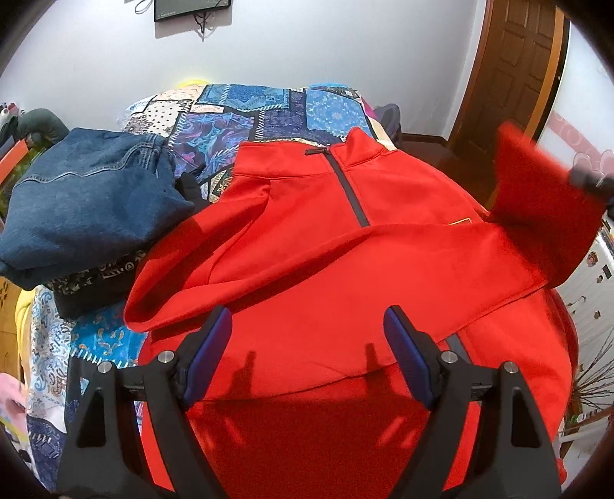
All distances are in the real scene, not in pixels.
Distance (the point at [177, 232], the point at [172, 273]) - 41mm.
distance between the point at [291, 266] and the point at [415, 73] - 1822mm.
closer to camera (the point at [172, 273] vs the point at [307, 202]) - The point at [172, 273].
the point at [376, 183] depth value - 270mm.
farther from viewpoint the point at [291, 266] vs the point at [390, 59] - The point at [390, 59].
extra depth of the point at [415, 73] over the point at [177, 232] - 1036mm.
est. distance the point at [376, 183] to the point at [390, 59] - 1513mm.
